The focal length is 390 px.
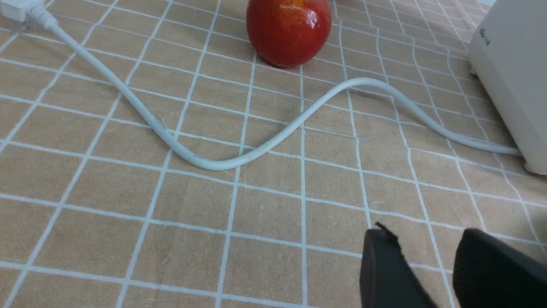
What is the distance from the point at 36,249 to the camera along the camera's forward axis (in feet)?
0.62

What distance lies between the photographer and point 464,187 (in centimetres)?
32.8

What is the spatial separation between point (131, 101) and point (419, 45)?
1.181ft

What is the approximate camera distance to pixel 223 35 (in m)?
0.38

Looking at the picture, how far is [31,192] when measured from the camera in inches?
8.27

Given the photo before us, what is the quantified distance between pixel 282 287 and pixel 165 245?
70 mm

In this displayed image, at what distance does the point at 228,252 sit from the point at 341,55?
0.26 meters

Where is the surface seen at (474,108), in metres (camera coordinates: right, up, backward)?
(0.208, 0.053, -0.408)

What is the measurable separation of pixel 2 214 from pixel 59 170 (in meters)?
0.04

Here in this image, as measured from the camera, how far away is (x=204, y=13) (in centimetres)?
39.6

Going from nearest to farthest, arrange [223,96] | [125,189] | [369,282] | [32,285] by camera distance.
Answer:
[369,282] < [32,285] < [125,189] < [223,96]

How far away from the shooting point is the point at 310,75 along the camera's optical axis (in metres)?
0.37

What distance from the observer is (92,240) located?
0.20 m

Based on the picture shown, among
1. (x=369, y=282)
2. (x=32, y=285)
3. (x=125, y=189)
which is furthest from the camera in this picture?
(x=125, y=189)

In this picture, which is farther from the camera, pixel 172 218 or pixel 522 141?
pixel 522 141

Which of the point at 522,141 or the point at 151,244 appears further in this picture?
the point at 522,141

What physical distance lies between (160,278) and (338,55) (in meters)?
0.29

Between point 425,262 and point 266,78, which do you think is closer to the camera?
point 425,262

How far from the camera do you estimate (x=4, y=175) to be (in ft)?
0.69

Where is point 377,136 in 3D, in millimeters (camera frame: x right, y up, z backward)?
(91, 20, -349)

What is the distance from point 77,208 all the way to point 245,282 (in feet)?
0.33

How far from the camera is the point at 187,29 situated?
1.193 ft

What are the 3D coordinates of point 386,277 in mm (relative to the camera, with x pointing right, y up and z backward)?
(26, -28, -90)
